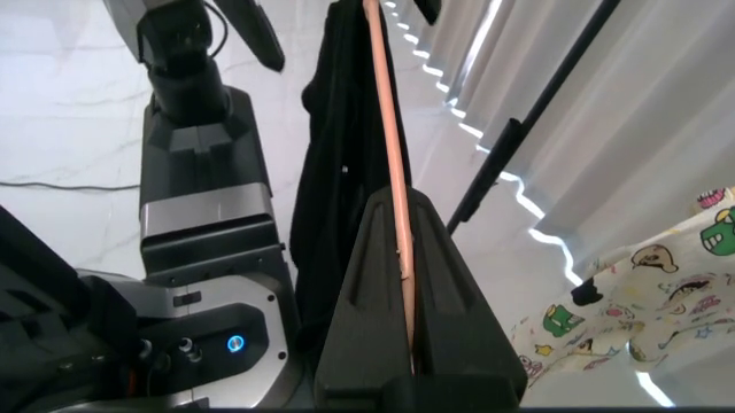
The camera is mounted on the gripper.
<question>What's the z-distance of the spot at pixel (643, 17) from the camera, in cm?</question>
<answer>I'd say 113.8 centimeters.</answer>
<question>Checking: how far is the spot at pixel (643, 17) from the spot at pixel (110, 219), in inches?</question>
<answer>About 69.0 inches apart.</answer>
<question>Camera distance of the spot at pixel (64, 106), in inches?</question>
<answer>It's 55.4 inches away.</answer>
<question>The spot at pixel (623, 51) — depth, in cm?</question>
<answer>It's about 121.6 centimeters away.</answer>
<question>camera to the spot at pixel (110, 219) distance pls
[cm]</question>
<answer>That's 111.6 centimeters.</answer>
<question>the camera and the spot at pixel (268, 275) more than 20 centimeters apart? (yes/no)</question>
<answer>Yes</answer>
